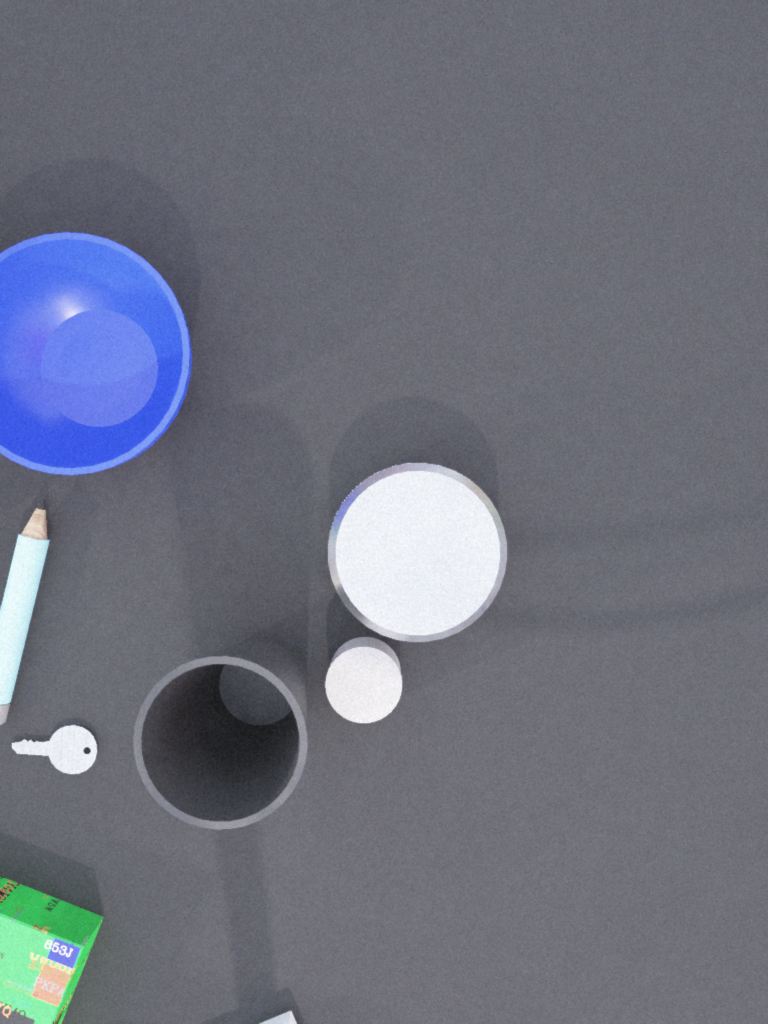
Euclidean distance the cup at 225,734 to the key at 65,748	9.0 centimetres
point 487,578 distance from viewpoint	36.1 centimetres
depth to point 641,641	39.7 centimetres
point 286,496 to point 219,679 dist	9.9 centimetres
the can at 417,552 range from camera	36.1 centimetres
